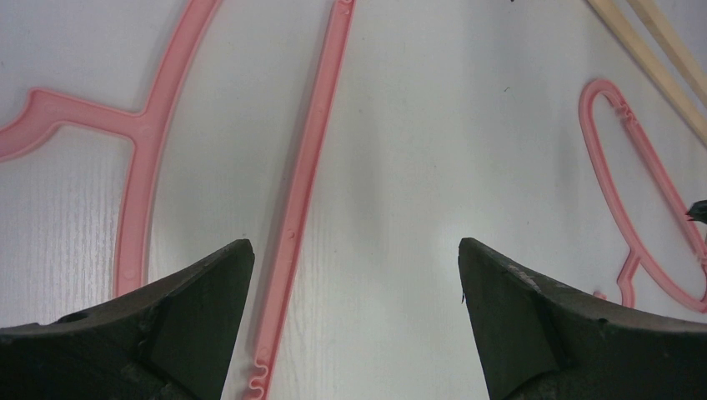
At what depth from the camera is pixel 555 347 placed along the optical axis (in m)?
0.076

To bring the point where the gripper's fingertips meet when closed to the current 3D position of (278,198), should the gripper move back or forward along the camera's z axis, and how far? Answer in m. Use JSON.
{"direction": "forward", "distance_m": 0.104}

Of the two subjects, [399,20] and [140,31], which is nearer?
[140,31]

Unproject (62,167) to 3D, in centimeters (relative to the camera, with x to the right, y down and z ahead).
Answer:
(-16.6, -1.9, 19.9)

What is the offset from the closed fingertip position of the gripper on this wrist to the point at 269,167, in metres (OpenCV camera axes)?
(-0.060, -0.042, 0.102)

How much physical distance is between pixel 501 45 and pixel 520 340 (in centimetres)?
33.6

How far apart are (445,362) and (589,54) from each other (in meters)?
0.380

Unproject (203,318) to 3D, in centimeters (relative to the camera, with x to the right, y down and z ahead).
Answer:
(-4.4, 3.3, 10.2)

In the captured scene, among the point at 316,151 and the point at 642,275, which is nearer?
the point at 316,151

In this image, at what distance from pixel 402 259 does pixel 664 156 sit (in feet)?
1.450

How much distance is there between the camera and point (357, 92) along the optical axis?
0.282 metres

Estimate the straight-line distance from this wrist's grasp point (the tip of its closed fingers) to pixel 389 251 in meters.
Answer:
0.149

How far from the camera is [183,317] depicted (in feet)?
0.297

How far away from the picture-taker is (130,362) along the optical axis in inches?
2.75

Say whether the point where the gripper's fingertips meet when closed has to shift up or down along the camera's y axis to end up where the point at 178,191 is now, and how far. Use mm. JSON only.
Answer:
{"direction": "up", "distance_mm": 25}

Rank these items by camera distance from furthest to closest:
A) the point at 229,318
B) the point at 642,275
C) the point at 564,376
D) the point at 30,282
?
the point at 642,275 → the point at 30,282 → the point at 229,318 → the point at 564,376

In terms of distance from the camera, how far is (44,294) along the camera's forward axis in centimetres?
19.6

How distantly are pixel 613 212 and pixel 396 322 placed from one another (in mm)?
324

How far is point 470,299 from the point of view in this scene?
0.134 meters

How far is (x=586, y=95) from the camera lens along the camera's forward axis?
1.343 ft

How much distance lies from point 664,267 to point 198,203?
1.935ft

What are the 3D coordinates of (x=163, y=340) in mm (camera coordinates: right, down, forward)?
(-44, 32, 81)

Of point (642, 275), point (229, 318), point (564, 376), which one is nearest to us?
point (564, 376)

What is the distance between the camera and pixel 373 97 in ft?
0.945

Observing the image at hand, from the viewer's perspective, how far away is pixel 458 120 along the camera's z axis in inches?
12.89

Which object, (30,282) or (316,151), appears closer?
(30,282)

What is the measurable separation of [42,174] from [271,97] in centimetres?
13.8
